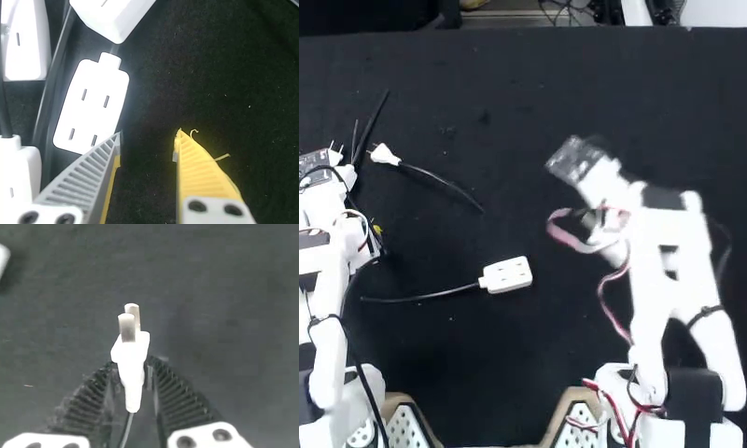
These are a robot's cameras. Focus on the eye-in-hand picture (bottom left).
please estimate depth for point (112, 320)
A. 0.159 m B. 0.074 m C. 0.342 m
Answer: A
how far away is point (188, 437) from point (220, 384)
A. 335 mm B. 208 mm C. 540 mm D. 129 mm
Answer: D
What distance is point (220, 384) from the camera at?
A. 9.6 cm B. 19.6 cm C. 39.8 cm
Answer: B
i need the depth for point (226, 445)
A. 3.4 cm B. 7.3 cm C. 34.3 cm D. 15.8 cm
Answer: B
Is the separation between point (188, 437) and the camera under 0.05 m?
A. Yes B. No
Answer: B
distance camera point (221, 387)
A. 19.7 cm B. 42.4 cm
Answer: A
